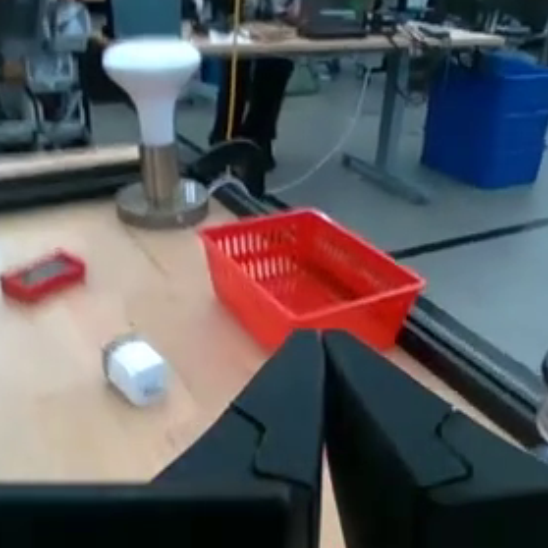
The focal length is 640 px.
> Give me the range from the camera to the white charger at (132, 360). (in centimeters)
39.8
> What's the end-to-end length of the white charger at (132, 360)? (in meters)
0.048
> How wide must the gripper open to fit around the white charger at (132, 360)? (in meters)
0.031
